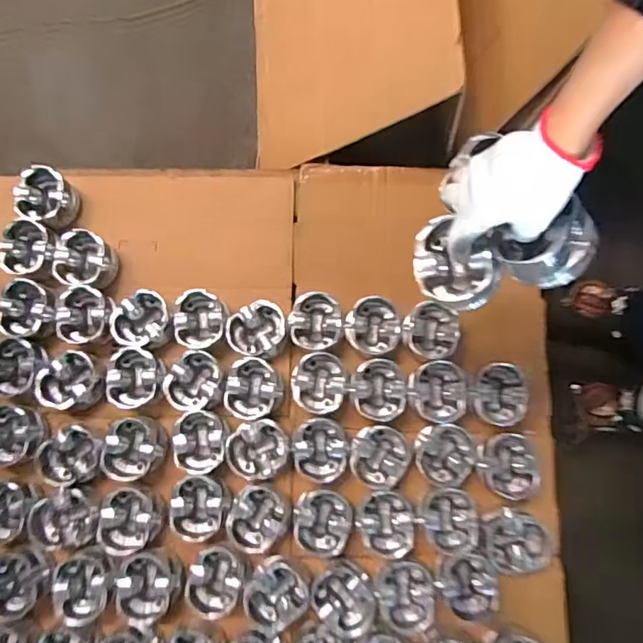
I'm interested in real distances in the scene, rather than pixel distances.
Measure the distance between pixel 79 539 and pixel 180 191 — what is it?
0.530 metres

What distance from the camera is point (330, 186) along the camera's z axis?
83.9 cm

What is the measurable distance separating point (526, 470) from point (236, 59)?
897mm

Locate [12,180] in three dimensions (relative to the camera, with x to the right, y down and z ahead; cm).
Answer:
(-49.5, -22.6, 83.9)

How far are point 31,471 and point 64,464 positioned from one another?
64 mm

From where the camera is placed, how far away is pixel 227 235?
2.755 ft

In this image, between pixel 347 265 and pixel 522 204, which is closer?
pixel 522 204

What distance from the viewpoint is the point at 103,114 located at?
99.5 centimetres

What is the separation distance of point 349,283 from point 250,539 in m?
0.400

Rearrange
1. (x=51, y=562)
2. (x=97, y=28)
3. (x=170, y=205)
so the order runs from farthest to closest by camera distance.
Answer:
1. (x=97, y=28)
2. (x=170, y=205)
3. (x=51, y=562)

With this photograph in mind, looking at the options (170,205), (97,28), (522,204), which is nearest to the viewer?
(522,204)

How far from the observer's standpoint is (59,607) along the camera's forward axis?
0.701 m

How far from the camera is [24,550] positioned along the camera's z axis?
737 mm

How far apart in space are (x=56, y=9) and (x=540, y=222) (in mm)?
2035

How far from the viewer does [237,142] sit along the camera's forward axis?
1.034 m

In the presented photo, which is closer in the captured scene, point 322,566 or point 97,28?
point 322,566

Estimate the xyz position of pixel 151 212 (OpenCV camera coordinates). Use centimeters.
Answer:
(-27.1, -17.5, 83.7)

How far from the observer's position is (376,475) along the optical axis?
2.472 feet

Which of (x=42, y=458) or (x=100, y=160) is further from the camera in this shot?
(x=100, y=160)

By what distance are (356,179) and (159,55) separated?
491mm

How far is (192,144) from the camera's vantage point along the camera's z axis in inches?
40.47

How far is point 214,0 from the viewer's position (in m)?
1.025

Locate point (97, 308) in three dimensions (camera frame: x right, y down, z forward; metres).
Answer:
(-0.338, -0.021, 0.795)
